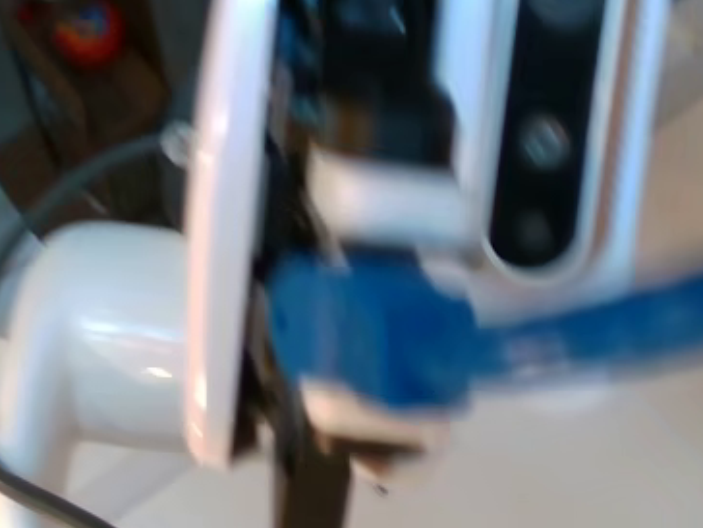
What's the length of the vector from the spot at (568,484) to the spot at (53,43) in m? Digits only.
3.40
In this picture, how far from the camera is the spot at (680,213) in m? Digits only.
1.92
is the spot at (684,140) nearer to camera compared to the spot at (53,43)
Answer yes or no.
Yes.
Let me know the depth of the spot at (568,484). (in m) Digits only.
1.62
Who's farther from the camera here, the spot at (674,209) or the spot at (82,39)?
spot at (82,39)
